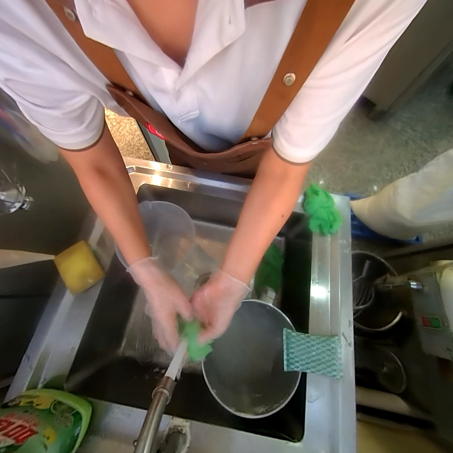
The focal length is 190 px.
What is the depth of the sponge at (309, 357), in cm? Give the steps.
Opposite edges: (283, 349), (342, 358)
Real span ~ 13.2 cm
Apparent span = sqrt((342 - 283)**2 + (358 - 349)**2) = 60 px
Depth = focal length * real span / apparent span = 190 * 13.2 / 60 = 41.8 cm
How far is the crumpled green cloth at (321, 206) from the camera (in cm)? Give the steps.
Opposite edges: (312, 183), (328, 235)
Real span ~ 14.5 cm
Apparent span = sqrt((328 - 312)**2 + (235 - 183)**2) = 54 px
Depth = focal length * real span / apparent span = 190 * 14.5 / 54 = 51.0 cm
